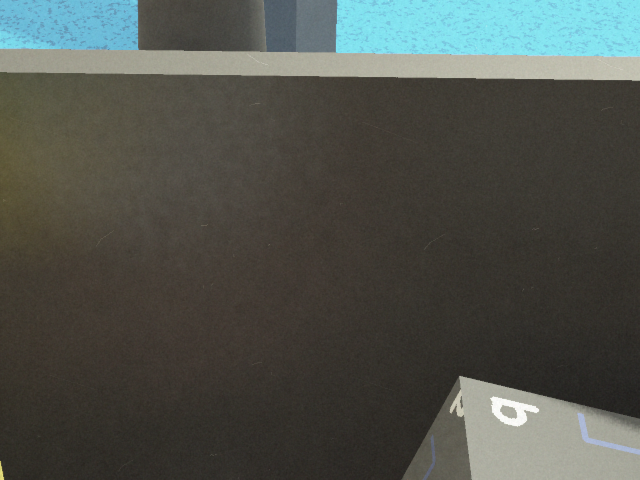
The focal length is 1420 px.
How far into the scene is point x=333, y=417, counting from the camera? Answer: Its depth is about 33.1 cm.
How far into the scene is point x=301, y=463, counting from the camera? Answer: Its depth is about 34.1 cm.
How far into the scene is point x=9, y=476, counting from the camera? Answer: Its depth is about 34.3 cm.
